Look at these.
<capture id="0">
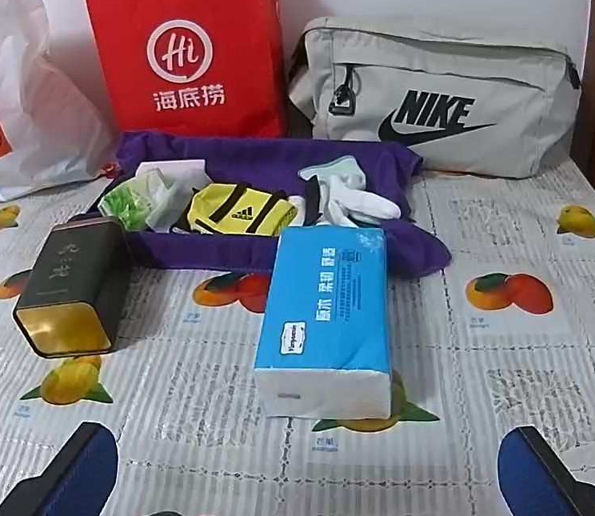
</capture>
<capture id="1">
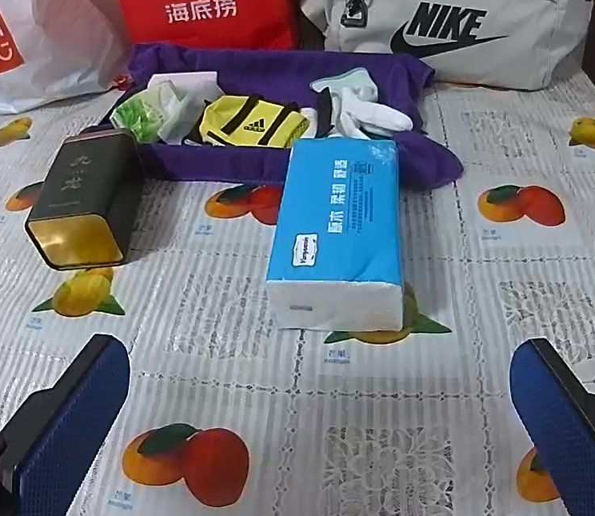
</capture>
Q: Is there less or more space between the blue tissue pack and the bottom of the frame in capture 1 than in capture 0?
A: more
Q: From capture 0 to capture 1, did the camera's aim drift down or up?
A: down
